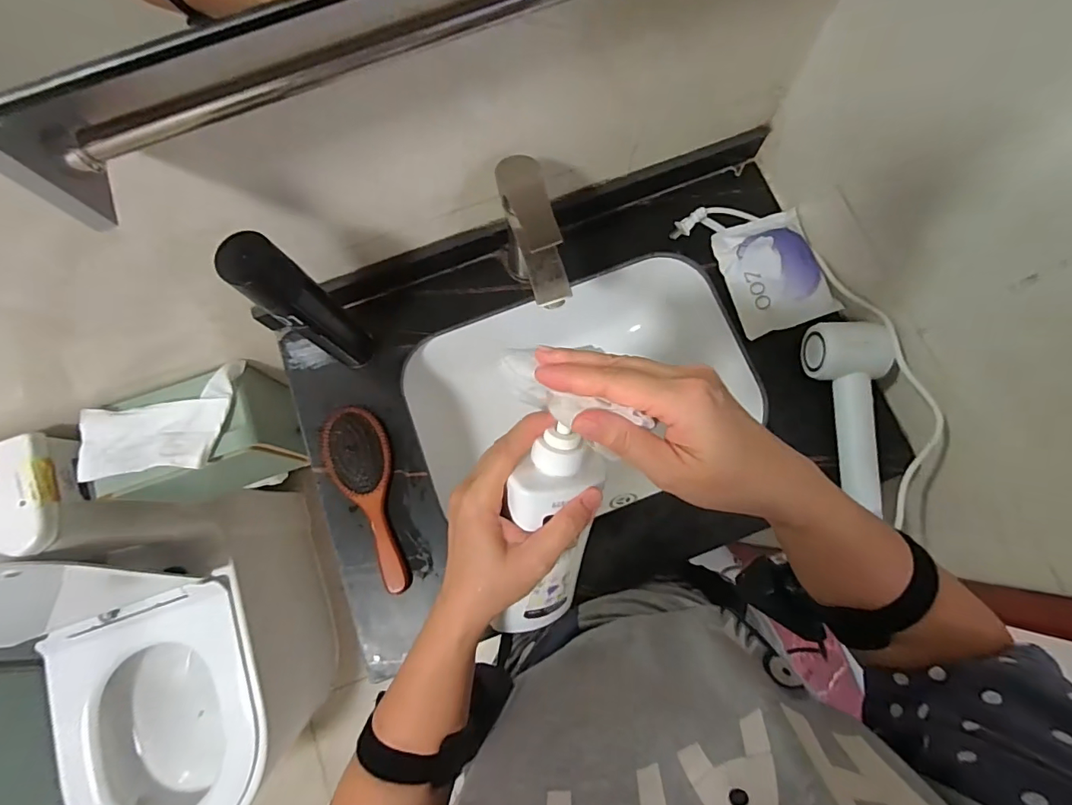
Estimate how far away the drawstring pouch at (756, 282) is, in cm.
62.1
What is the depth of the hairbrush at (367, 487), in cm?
58.6
